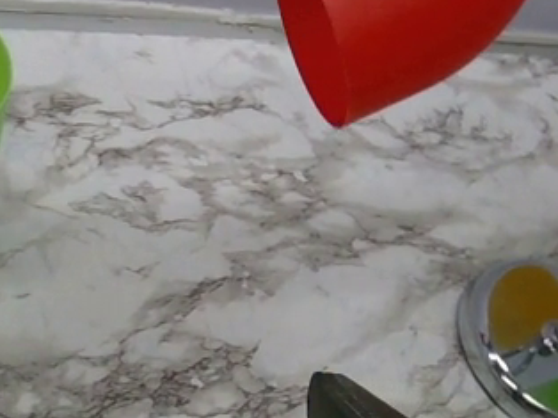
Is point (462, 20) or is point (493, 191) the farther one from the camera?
Point (493, 191).
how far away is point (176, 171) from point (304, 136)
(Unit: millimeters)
About 128 mm.
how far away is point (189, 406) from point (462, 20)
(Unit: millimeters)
About 275 mm.
